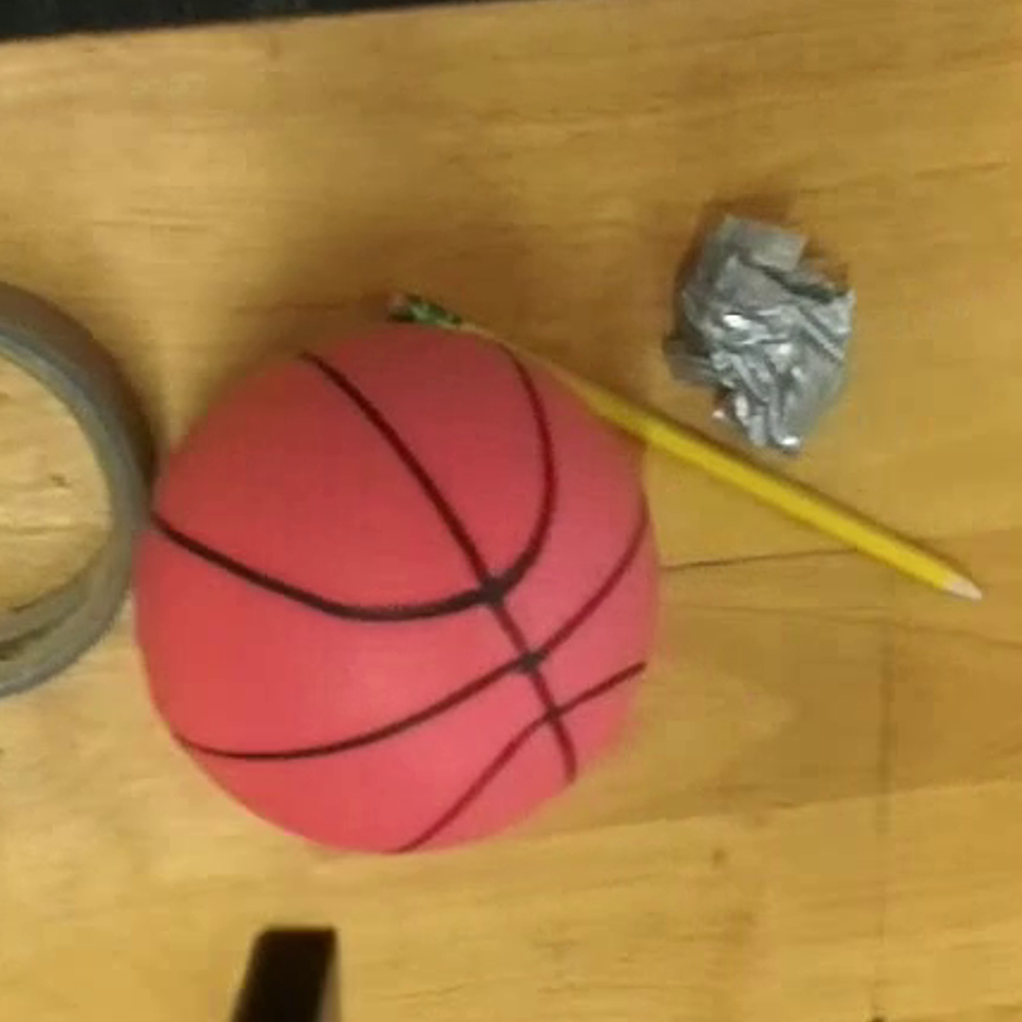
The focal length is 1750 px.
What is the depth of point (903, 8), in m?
0.423
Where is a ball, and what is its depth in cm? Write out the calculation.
Position in the image: (395, 557)
Edge pixels: (395, 325), (395, 851)
Apparent size = 851 - 325 = 526 px
Actual size: about 11.2 cm
Distance from the camera = focal length * actual size / apparent size = 1750 * 11.2 / 526 = 37.3 cm
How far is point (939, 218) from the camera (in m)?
0.444
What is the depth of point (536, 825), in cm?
49.6
